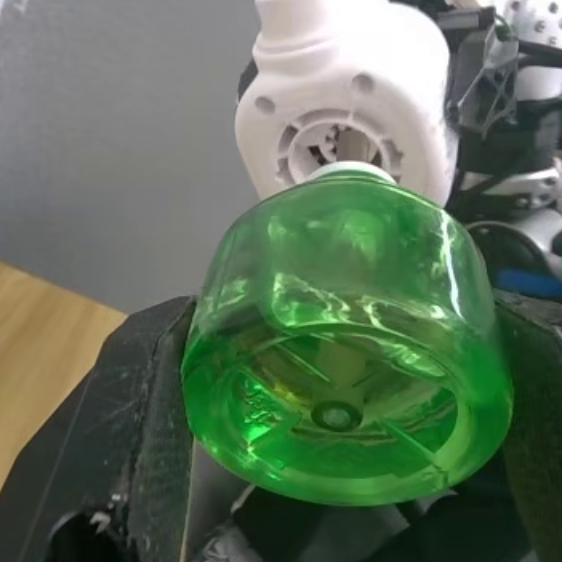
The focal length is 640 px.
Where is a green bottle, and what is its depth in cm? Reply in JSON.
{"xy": [346, 373], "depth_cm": 8.4}
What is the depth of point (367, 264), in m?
0.083
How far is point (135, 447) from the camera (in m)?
0.063
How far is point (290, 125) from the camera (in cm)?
15.8
